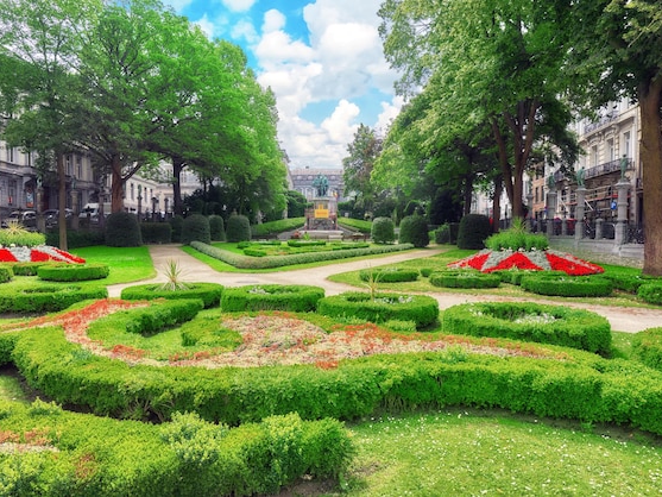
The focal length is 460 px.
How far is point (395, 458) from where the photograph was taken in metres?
4.35

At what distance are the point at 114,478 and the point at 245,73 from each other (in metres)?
47.9

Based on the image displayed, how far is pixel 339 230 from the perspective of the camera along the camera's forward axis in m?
55.3

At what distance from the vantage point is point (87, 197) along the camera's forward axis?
189 feet

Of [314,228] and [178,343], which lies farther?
[314,228]

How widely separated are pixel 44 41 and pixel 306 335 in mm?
28878

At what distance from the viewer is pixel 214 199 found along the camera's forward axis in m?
46.6

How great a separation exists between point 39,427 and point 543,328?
7144 millimetres

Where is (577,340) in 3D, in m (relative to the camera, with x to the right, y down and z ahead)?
(4.01, 1.50, 7.53)

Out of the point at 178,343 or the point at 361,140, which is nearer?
the point at 178,343

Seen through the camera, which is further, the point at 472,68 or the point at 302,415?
the point at 472,68

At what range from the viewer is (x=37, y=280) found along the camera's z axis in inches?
657

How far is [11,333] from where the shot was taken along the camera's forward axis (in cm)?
718

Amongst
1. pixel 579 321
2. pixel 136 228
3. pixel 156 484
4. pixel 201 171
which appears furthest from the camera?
pixel 201 171

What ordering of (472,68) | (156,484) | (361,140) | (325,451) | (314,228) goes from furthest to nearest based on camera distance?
1. (361,140)
2. (314,228)
3. (472,68)
4. (325,451)
5. (156,484)

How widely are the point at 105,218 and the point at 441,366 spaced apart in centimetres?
3740

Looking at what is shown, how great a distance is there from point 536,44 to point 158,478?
62.8 feet

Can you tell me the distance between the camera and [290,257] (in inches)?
888

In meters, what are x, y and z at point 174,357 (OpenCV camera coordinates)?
(-2.18, 1.51, 6.36)

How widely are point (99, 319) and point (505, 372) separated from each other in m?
7.11

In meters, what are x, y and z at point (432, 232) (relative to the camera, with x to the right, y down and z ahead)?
(9.30, -1.48, 42.43)

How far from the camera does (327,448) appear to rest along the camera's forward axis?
3969 millimetres

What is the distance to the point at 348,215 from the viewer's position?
79.2 metres
